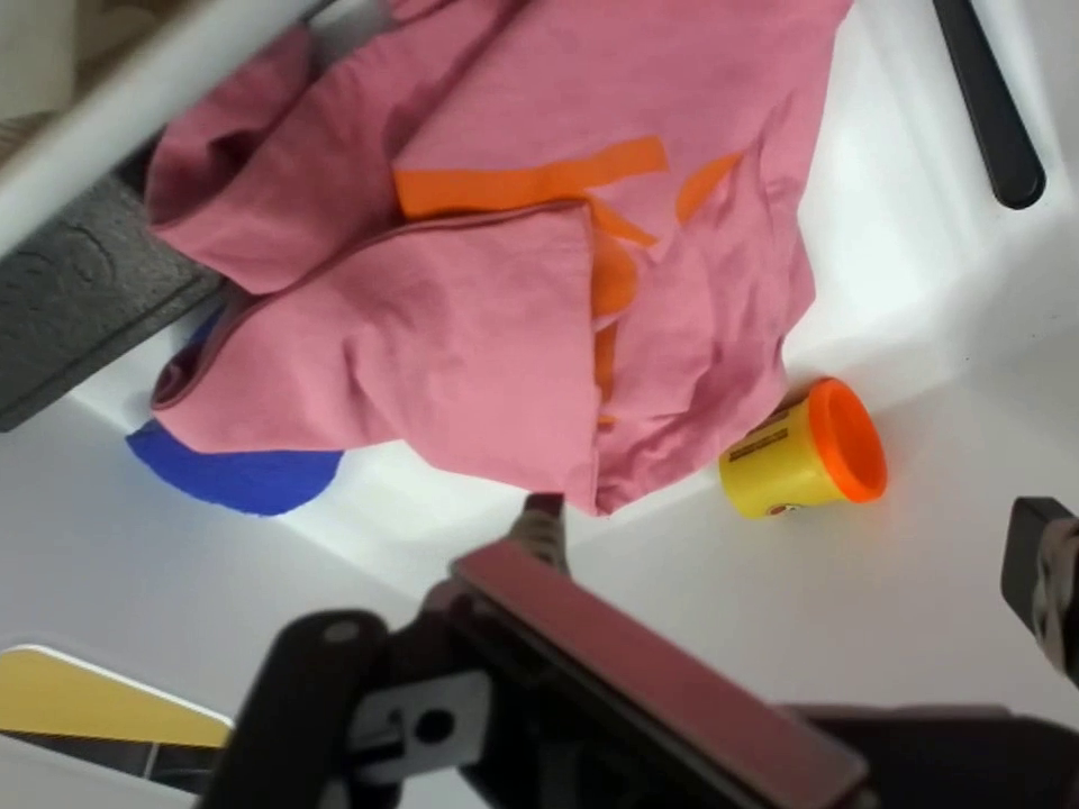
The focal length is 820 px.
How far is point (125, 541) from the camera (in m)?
0.32
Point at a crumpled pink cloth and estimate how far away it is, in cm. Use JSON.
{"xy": [450, 348], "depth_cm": 27.7}
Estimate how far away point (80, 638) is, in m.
0.29
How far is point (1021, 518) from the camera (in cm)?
15.7
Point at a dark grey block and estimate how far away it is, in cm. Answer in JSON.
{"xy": [46, 309], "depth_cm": 25.5}
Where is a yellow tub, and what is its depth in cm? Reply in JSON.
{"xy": [779, 471], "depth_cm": 33.2}
